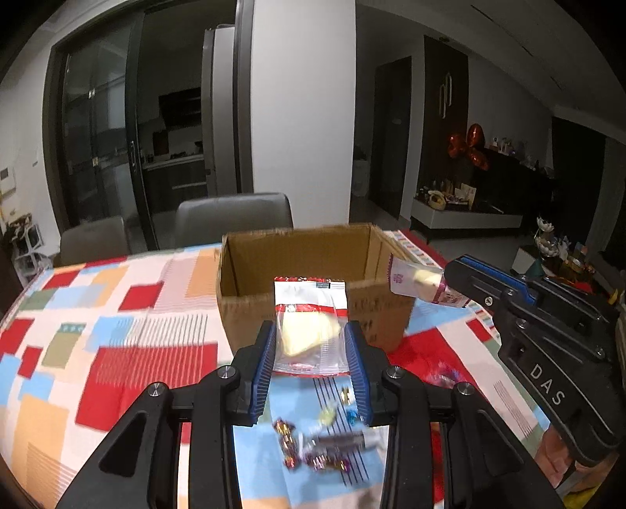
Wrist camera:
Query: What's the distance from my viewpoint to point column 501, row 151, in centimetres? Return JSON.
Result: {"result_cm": 208.9}
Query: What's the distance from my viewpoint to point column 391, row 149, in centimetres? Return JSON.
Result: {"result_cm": 272.9}
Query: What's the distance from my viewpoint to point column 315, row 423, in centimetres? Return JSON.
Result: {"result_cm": 24.7}
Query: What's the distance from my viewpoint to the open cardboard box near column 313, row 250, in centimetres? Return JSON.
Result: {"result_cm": 37.2}
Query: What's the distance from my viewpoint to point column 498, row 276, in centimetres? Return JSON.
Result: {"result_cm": 10.5}
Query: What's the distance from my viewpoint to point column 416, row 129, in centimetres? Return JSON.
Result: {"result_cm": 211.6}
